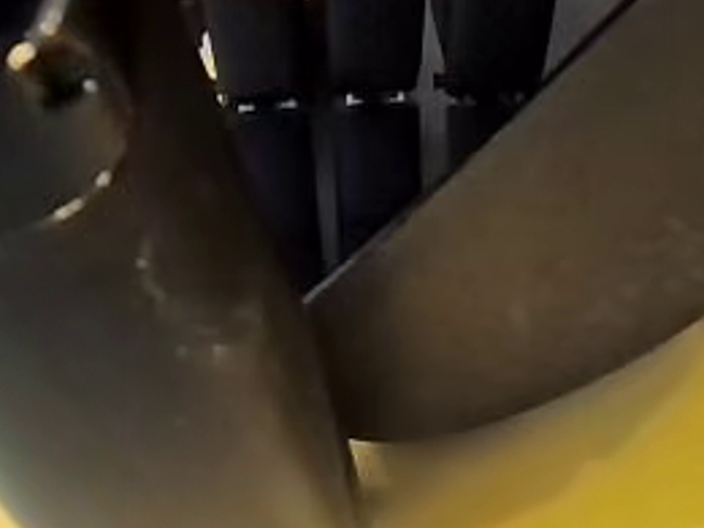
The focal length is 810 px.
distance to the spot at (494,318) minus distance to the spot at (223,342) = 1.1 inches
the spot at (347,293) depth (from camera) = 3.6 inches
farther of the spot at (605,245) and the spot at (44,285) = The spot at (605,245)
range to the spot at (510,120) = 3.2 inches
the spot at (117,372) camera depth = 2.5 inches
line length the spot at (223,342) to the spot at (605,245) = 1.8 inches
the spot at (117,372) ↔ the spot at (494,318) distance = 1.8 inches
